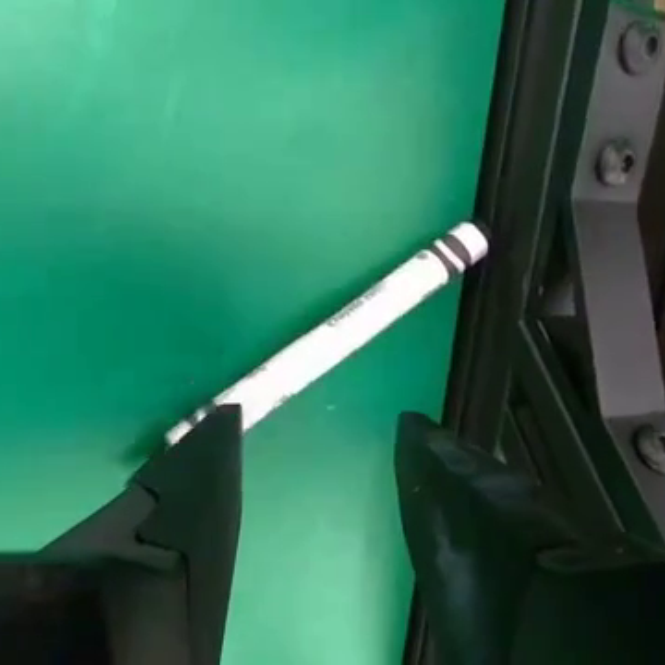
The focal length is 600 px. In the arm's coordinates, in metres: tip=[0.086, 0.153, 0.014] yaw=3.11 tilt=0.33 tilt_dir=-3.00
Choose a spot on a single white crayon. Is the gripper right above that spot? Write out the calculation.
Single white crayon: pixel (329, 342)
Going straight down, the gripper lands at: (285, 407)
Error right in the picture ~ 0.009 m
Error up in the picture ~ 0.013 m
Picture right, in the arm's axes = (cos(yaw), sin(yaw)) = (cos(3.11), sin(3.11)) = (-1.000, 0.032)
Picture up, in the arm's axes = (-sin(yaw), cos(yaw)) = (-0.032, -1.000)
Move = error right * picture right + error up * picture up = 0.009 * (-1.000, 0.032) + 0.013 * (-0.032, -1.000) = (-0.009, -0.013) m
Target = tip + move = (0.086, 0.153) + (-0.009, -0.013) = (0.077, 0.140) m
Distance to move = sqrt((-0.009)**2 + (-0.013)**2) = 0.016 m
Lined up (within 0.02 m)? 0.016 < 0.02, so yes
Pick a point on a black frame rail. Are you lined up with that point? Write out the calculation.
Black frame rail: pixel (549, 278)
Going straight down, the gripper lands at: (285, 407)
Error right in the picture ~ 0.052 m
Error up in the picture ~ 0.026 m
Picture right, in the arm's axes = (cos(yaw), sin(yaw)) = (cos(3.11), sin(3.11)) = (-1.000, 0.032)
Picture up, in the arm's axes = (-sin(yaw), cos(yaw)) = (-0.032, -1.000)
Move = error right * picture right + error up * picture up = 0.052 * (-1.000, 0.032) + 0.026 * (-0.032, -1.000) = (-0.053, -0.024) m
Target = tip + move = (0.086, 0.153) + (-0.053, -0.024) = (0.033, 0.129) m
Distance to move = sqrt((-0.053)**2 + (-0.024)**2) = 0.058 m
Lined up (within 0.02 m)? 0.058 >= 0.02, so no
